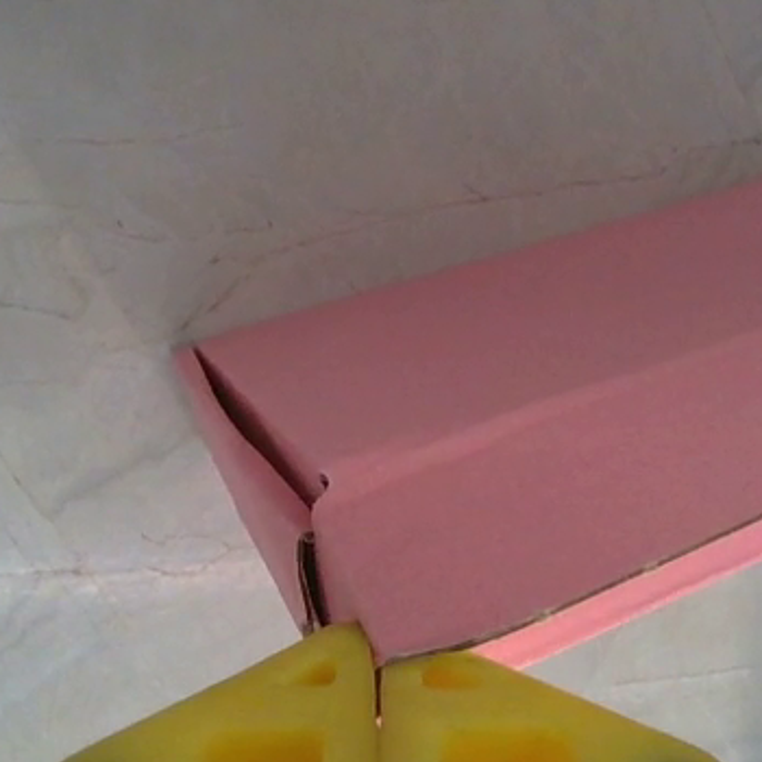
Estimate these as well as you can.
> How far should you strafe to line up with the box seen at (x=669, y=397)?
4.7 centimetres to the right
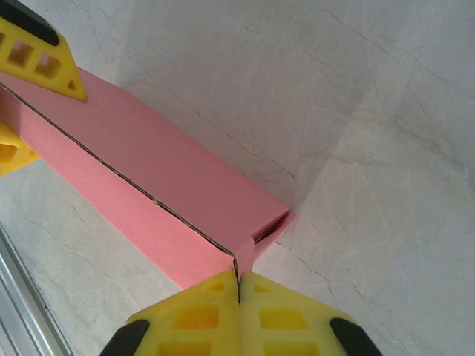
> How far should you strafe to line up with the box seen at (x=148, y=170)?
3.6 centimetres to the left
